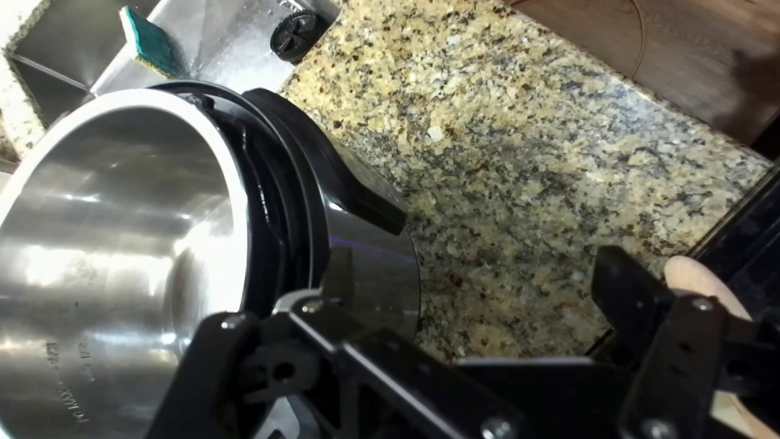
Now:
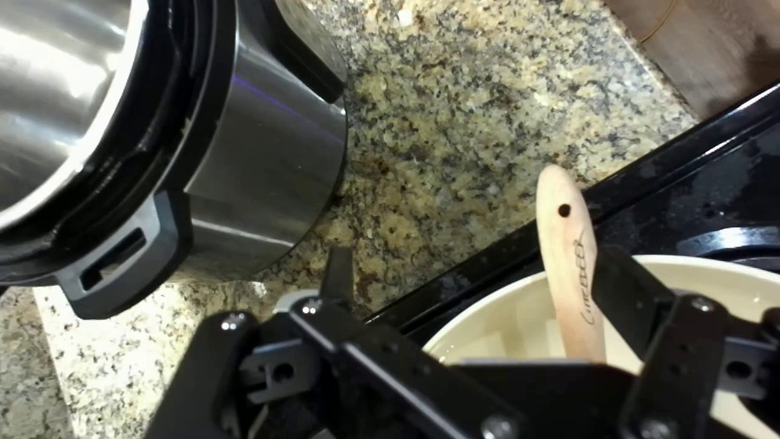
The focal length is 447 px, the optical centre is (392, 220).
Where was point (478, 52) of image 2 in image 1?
[516, 147]
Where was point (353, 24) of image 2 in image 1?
[387, 151]
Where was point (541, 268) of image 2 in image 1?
hidden
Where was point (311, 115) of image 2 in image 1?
[388, 253]
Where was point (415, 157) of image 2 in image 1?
[486, 261]
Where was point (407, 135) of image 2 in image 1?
[470, 241]
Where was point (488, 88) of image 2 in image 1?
[538, 179]
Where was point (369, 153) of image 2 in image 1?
[437, 269]
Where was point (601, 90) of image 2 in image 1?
[652, 154]
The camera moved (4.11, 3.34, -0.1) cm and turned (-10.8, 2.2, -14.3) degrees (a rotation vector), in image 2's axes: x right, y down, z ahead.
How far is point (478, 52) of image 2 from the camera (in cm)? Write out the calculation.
In image 1: (516, 147)
Lens distortion: small
With the camera's turn undone = (516, 147) rotated by (10.8, -2.2, 14.3) degrees = (528, 92)
Parallax in x = 528 − 478 = 50 px
Pixels from centre = 528 − 392 = 136 px
Depth = (focal length × move right − pixels from centre × move ahead) / parallax = (447 × 4.11 − 136 × (-0.1)) / 50 = (1837.17 − (-13.6)) / 50 = 1850.77 / 50 = 37.0 cm
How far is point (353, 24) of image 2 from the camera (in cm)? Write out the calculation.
In image 1: (387, 151)
Lens distortion: small
With the camera's turn undone = (387, 151) rotated by (10.8, -2.2, 14.3) degrees = (398, 61)
Parallax in x = 398 − 353 = 45 px
Pixels from centre = 398 − 392 = 6 px
Depth = (focal length × move right − pixels from centre × move ahead) / parallax = (447 × 4.11 − 6 × (-0.1)) / 45 = (1837.17 − (-0.6)) / 45 = 1837.77 / 45 = 40.8 cm
